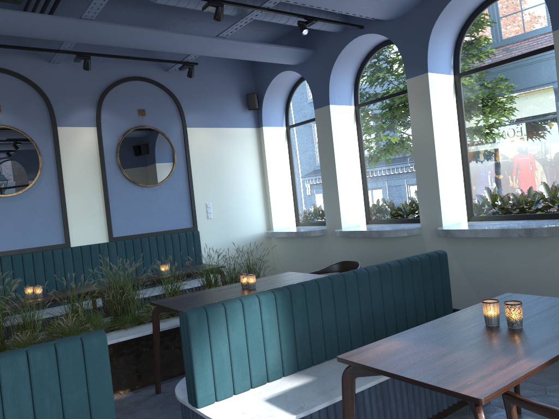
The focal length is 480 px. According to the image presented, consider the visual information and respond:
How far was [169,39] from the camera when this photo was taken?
5.49 metres

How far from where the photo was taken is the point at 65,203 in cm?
611

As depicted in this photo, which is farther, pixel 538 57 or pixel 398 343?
pixel 538 57

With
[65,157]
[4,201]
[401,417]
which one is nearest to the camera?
[401,417]

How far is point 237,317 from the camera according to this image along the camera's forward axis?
103 inches

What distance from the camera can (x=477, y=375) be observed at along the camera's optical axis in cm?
178

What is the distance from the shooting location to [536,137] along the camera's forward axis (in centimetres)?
487

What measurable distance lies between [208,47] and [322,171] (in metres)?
2.25

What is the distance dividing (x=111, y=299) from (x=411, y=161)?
392 centimetres

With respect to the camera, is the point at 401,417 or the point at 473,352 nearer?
the point at 473,352

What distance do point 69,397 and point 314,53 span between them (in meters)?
5.62

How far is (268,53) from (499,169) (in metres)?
3.20

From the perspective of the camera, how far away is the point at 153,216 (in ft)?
22.3

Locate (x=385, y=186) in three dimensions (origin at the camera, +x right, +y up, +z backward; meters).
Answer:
(1.43, 0.31, -6.52)

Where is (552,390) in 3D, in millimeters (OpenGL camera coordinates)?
(1846, -1222, -3270)

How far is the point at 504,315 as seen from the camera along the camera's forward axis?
251 cm

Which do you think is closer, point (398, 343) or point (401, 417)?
point (398, 343)

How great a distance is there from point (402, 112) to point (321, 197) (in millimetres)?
1984

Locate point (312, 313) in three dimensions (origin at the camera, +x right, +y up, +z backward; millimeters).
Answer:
(199, -631, -2924)

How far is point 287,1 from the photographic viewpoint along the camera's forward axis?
4.97 m

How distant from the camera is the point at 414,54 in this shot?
17.6 ft

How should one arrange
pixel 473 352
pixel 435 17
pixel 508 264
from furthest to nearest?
1. pixel 435 17
2. pixel 508 264
3. pixel 473 352

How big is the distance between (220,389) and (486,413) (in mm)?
1723
